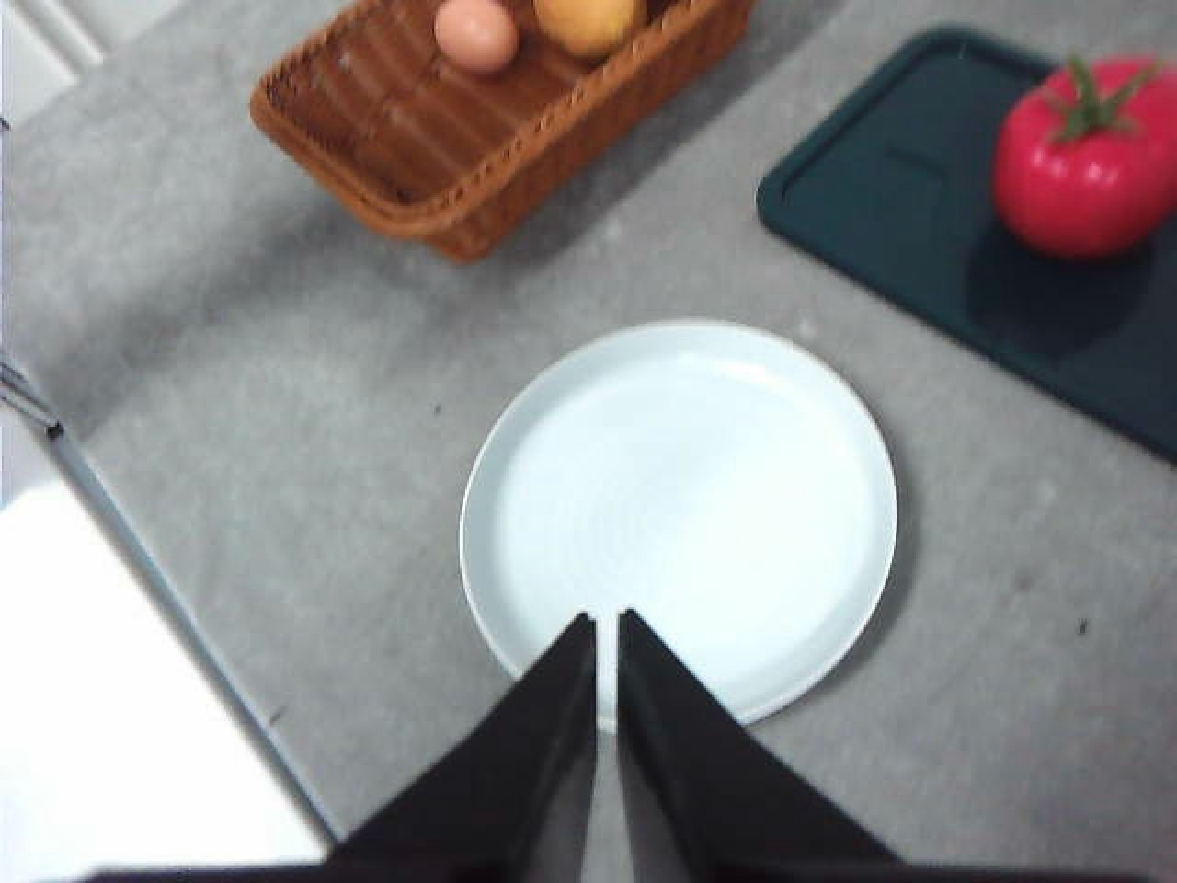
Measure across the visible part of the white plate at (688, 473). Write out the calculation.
Real size ≈ 18.6 cm
Edges: (459, 531), (897, 514)
Size in the image = √((897 − 459)² + (531 − 514)²) = 438 px
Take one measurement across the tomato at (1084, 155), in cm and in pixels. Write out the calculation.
Real size ≈ 7.8 cm
Edges: (1084, 65), (1084, 258)
Size in the image = 258 − 65 = 193 px
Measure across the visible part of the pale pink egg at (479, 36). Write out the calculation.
Real size ≈ 4.9 cm
Edges: (436, 36), (517, 36)
Size in the image = 517 − 436 = 81 px
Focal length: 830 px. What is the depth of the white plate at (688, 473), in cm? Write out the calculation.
Distance from the camera = focal length × real size ÷ size in the image = 830 × 18.6 ÷ 438 = 35.2 cm
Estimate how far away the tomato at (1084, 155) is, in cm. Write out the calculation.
Distance from the camera = focal length × real size ÷ size in the image = 830 × 7.8 ÷ 193 = 33.5 cm
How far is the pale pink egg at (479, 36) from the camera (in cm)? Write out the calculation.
Distance from the camera = focal length × real size ÷ size in the image = 830 × 4.9 ÷ 81 = 50.2 cm
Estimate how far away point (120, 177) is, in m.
0.595
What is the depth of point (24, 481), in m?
0.478
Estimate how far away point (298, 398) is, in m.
0.455
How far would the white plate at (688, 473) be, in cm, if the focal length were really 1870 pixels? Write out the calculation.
Distance from the camera = focal length × real size ÷ size in the image = 1870 × 18.6 ÷ 438 = 79.4 cm
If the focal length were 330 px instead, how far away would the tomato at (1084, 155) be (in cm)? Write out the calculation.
Distance from the camera = focal length × real size ÷ size in the image = 330 × 7.8 ÷ 193 = 13.3 cm
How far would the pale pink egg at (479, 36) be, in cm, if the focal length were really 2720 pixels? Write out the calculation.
Distance from the camera = focal length × real size ÷ size in the image = 2720 × 4.9 ÷ 81 = 164.5 cm
